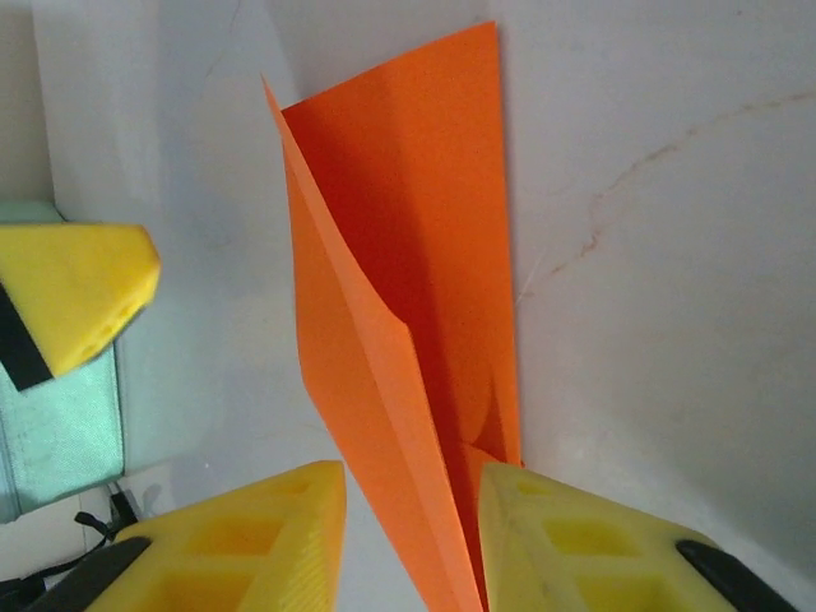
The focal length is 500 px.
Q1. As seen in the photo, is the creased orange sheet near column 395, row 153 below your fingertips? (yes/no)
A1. no

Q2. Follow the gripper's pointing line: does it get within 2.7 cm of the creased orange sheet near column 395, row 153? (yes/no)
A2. no

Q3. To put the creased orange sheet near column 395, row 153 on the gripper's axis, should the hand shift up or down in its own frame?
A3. up

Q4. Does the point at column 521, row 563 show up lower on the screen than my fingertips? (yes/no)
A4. yes

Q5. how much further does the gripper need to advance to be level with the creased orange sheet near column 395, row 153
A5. 6.8 cm

